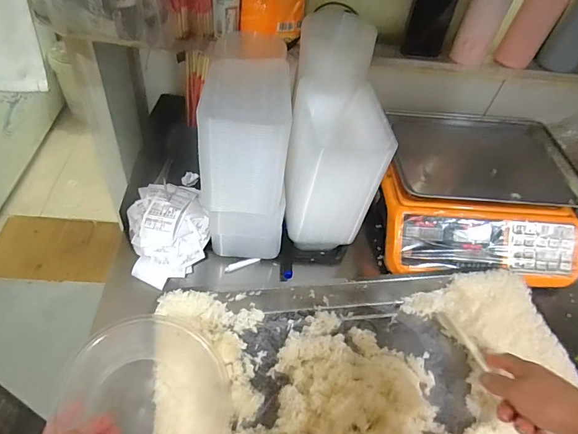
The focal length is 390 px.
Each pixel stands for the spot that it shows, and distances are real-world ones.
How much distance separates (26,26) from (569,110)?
100.1 centimetres

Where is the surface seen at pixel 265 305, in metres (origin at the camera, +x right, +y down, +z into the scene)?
(-0.038, 0.139, 0.608)

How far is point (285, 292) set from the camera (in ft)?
2.043

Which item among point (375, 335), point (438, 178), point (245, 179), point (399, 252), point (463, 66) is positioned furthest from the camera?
point (438, 178)

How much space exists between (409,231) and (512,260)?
0.612ft

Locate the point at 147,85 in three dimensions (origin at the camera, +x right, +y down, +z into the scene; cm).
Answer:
(-27.8, -25.7, 74.8)

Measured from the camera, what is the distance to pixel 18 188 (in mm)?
1978

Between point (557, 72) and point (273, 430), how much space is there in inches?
32.41

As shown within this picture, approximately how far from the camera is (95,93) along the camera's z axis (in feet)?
2.516

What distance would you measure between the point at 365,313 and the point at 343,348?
9.8 centimetres

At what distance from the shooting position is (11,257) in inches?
65.03

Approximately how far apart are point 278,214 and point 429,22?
463 mm

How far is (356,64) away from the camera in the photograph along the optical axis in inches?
25.03

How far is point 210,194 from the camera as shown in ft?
1.810

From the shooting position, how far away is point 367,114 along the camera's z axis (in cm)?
58.6

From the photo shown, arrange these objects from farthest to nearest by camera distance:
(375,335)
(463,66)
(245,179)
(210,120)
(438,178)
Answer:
(438,178) > (463,66) > (375,335) > (245,179) > (210,120)

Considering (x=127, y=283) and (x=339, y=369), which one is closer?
(x=339, y=369)

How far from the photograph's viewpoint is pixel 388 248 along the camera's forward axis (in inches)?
27.08

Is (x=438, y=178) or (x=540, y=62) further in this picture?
(x=438, y=178)

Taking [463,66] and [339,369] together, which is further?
[463,66]

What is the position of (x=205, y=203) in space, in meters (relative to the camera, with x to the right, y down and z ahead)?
(-0.123, -0.020, 0.561)

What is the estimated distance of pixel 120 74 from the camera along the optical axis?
0.706 meters

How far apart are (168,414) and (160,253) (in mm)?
246
